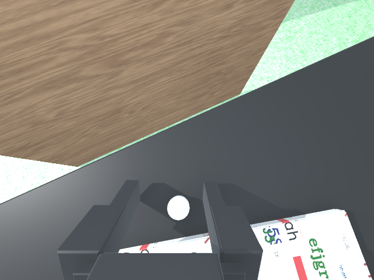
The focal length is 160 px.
- What's the camera's distance to the cap seen at (178, 207)? Answer in mm.
- about 162 millimeters
- What's the camera's distance to point (357, 97)? Answer in mm.
- about 205 millimeters
- What's the camera's distance to point (292, 149)? Answer in mm.
- about 188 millimeters
- What's the camera's distance to point (15, 145)? Answer in mm.
- about 573 millimeters
- What's the camera's distance to point (313, 33)? Answer in mm.
- about 1237 millimeters
- What's the camera's distance to point (47, 140)? Answer in mm.
- about 627 millimeters
- Quick one: point (37, 3) nearer the lens than point (101, 163)?
- nope
- How much is the distance from the cap seen at (178, 207) to point (15, 145)? Answer in mm.
- about 722 millimeters
